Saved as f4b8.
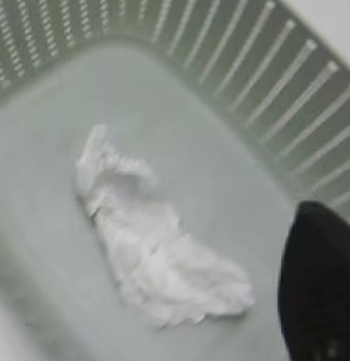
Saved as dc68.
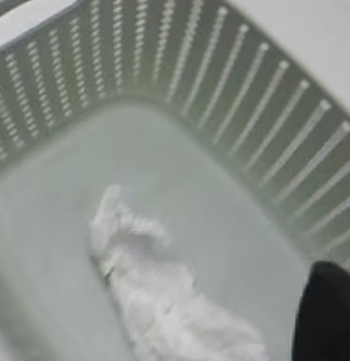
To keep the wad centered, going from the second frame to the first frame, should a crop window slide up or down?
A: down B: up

B

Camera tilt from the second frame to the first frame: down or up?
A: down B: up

A

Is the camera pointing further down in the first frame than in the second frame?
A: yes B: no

A

